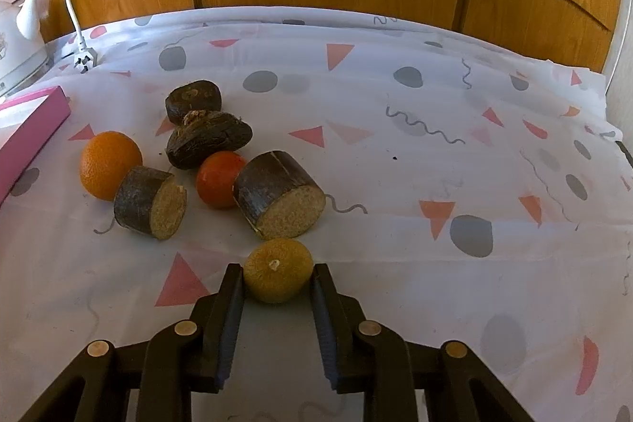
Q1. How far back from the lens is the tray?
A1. 7.0 inches

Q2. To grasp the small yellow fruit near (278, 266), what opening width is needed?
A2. 1.1 inches

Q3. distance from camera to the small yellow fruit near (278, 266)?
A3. 4.2 inches

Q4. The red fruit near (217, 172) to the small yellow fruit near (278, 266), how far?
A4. 2.3 inches

